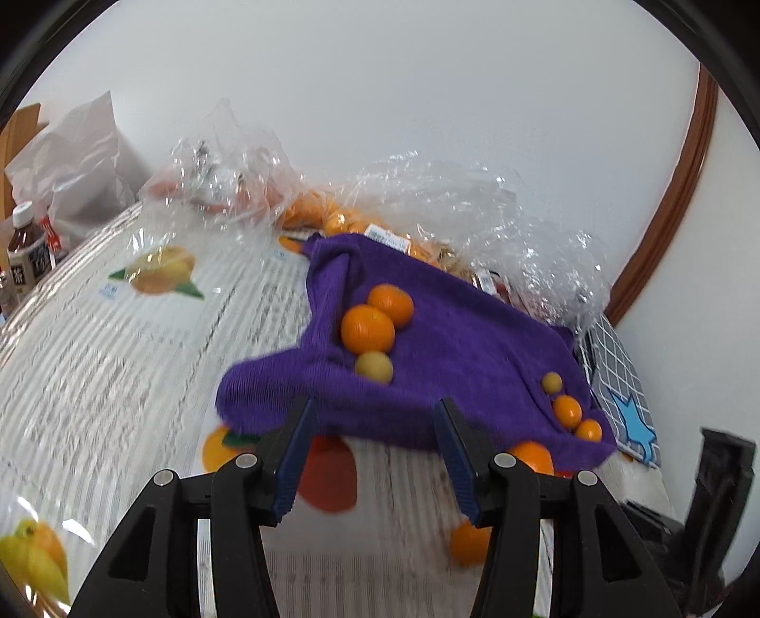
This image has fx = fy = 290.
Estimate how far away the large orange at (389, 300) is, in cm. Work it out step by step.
Physical size ≈ 4.1 cm
Endpoints: (373, 287), (411, 318)
Apparent size = sqrt((411 - 373)^2 + (318 - 287)^2) = 49 px
Depth = focal length * physical size / apparent size = 290 * 4.1 / 49 = 24.3 cm
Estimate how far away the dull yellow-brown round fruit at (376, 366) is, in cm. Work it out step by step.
Physical size ≈ 2.5 cm
Endpoints: (357, 359), (393, 372)
Apparent size = sqrt((393 - 357)^2 + (372 - 359)^2) = 38 px
Depth = focal length * physical size / apparent size = 290 * 2.5 / 38 = 19.1 cm
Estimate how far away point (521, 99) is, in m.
0.328
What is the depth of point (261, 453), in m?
0.078
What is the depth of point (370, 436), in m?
0.168
